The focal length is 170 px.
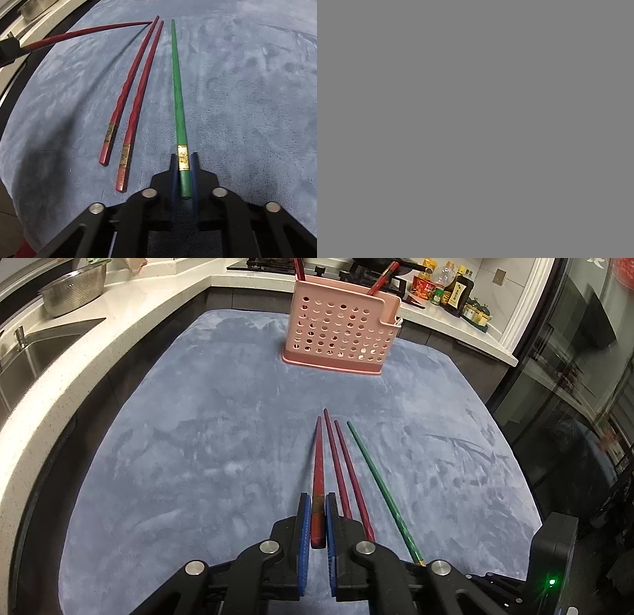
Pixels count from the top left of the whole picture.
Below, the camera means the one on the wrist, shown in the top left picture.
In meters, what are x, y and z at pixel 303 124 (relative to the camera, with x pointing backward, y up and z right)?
(-0.107, 0.001, 0.120)

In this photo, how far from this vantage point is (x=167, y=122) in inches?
5.84

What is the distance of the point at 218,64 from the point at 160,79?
0.06 metres

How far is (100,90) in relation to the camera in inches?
7.70

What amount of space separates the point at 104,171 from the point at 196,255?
0.10 m

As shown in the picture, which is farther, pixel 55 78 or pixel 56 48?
pixel 56 48

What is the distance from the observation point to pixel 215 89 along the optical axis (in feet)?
0.49

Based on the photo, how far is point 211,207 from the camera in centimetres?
7.3

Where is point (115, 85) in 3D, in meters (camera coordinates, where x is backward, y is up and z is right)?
(-0.191, 0.049, -0.051)

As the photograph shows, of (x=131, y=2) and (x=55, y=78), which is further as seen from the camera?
(x=131, y=2)

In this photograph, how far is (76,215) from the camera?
134mm

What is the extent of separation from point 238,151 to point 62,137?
0.18 meters

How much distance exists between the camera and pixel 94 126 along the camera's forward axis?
172 mm

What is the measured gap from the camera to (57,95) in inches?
8.81

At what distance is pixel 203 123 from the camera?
138 millimetres

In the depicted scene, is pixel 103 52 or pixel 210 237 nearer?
pixel 210 237

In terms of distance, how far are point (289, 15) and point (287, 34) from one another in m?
0.08
